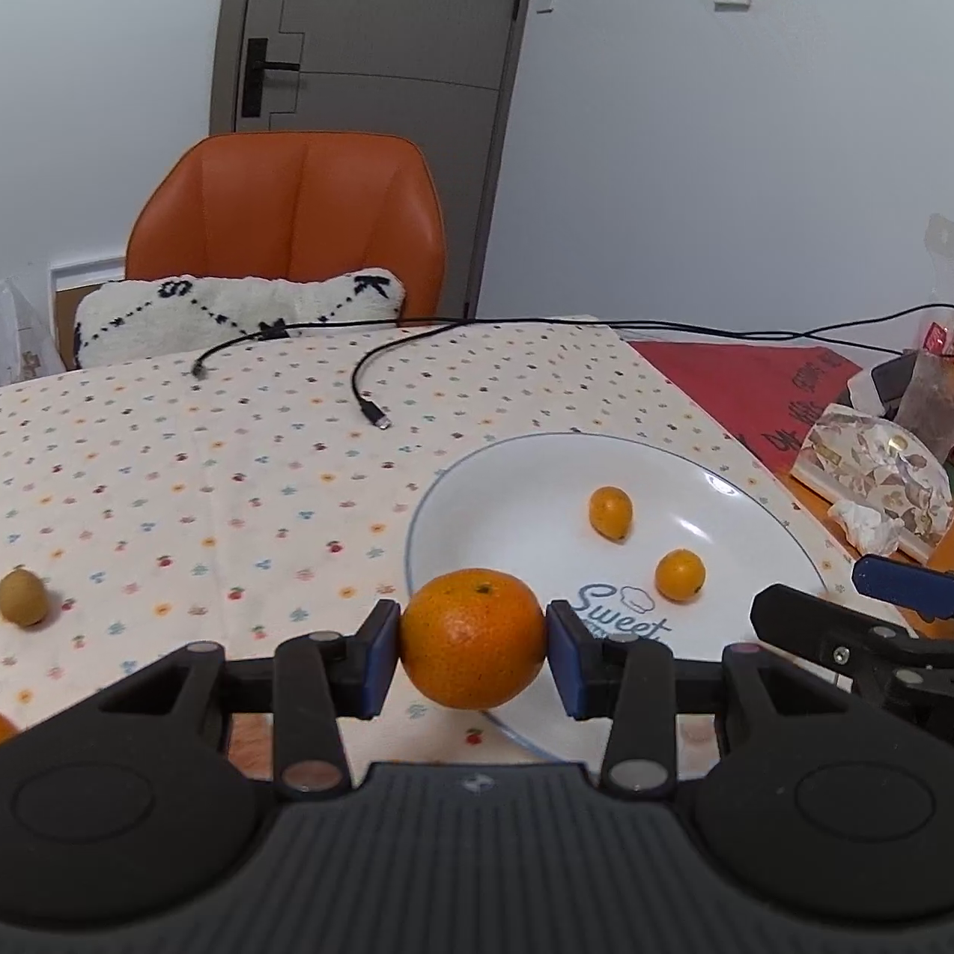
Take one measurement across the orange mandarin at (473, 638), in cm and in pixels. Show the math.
Actual size ~ 3.9 cm
Edge pixels: (473, 568), (473, 711)
Apparent size = 711 - 568 = 143 px
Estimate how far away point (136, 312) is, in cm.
60.4
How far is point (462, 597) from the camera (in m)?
0.144
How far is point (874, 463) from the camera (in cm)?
33.5
